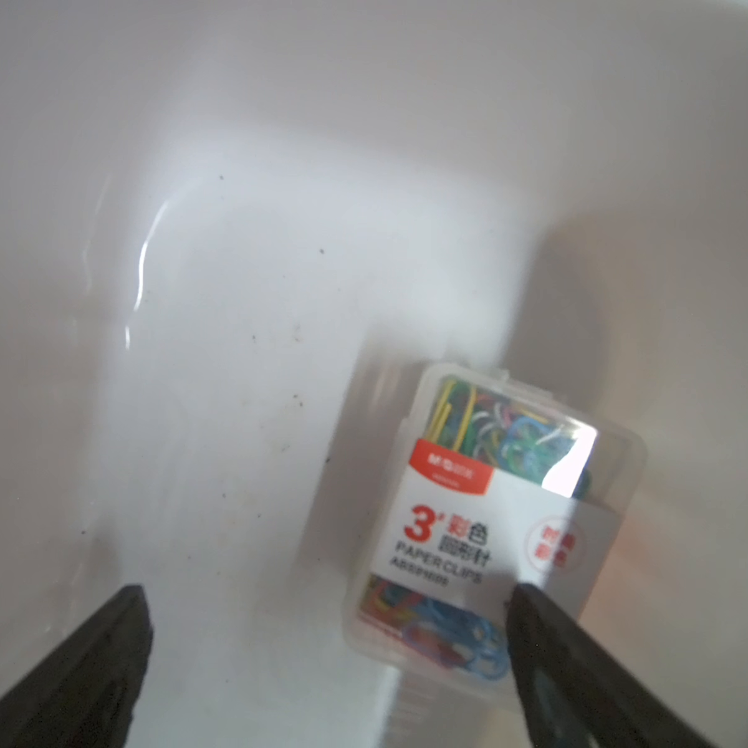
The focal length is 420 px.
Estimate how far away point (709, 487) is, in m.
0.114
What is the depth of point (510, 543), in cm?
9.1
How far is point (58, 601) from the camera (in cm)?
13.1
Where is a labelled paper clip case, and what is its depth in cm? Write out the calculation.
Location: (510, 481)
Edge pixels: (384, 497), (596, 576)
Size in pixels = √((596 - 384)² + (576 - 497)²) = 226 px
Real size ≈ 4.8 cm
Distance from the camera = focal length · real size / size in pixels = 420 · 4.8 / 226 = 8.9 cm
